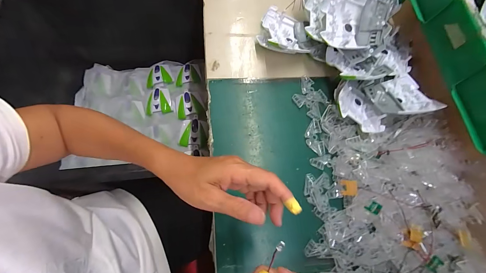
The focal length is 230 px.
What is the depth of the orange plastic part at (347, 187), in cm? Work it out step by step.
Edges: (340, 184), (357, 184)
Physical size ≈ 2.9 cm
Apparent size = 357 - 340 = 17 px
Depth = focal length * physical size / apparent size = 230 * 2.9 / 17 = 39.2 cm
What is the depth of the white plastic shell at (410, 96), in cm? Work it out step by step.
Edges: (364, 87), (446, 106)
Physical size ≈ 15.1 cm
Apparent size = sqrt((446 - 364)^2 + (106 - 87)^2) = 84 px
Depth = focal length * physical size / apparent size = 230 * 15.1 / 84 = 41.3 cm
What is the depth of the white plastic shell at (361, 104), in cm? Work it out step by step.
Edges: (338, 87), (382, 131)
Physical size ≈ 11.3 cm
Apparent size = sqrt((382 - 338)^2 + (131 - 87)^2) = 62 px
Depth = focal length * physical size / apparent size = 230 * 11.3 / 62 = 41.9 cm
